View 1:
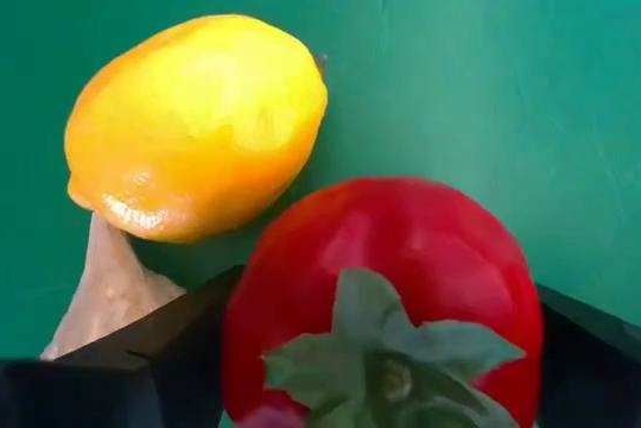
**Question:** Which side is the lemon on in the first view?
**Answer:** Left

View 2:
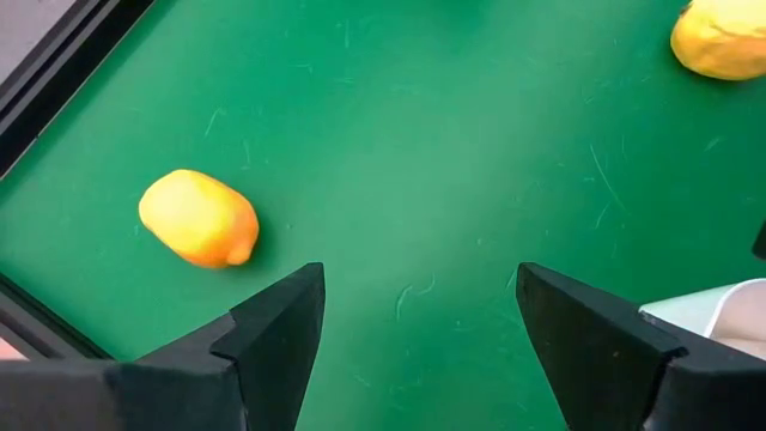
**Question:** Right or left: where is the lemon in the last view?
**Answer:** Left

